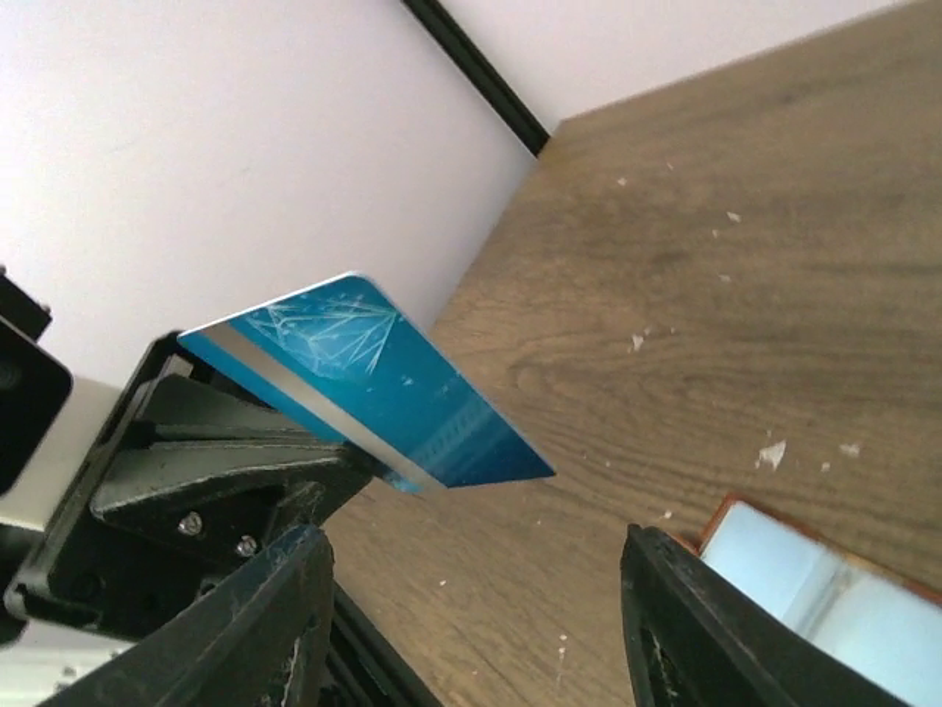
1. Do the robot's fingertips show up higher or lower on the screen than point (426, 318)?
lower
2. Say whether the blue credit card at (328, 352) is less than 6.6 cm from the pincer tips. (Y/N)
Y
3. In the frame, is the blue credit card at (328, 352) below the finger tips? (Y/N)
N
